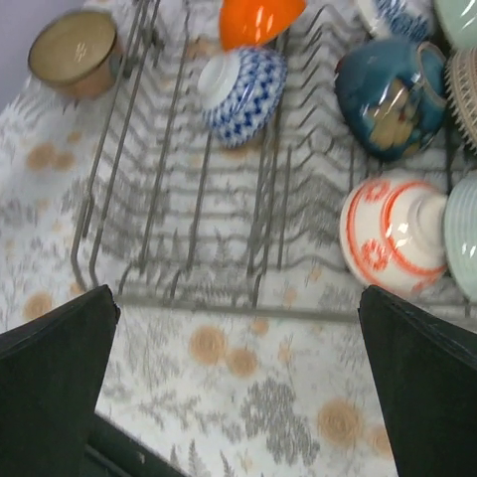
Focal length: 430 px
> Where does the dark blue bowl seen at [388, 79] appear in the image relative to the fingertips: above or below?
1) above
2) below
1
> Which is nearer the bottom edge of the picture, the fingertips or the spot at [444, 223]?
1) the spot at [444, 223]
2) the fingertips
2
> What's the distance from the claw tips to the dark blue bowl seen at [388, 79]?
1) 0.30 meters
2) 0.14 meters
1
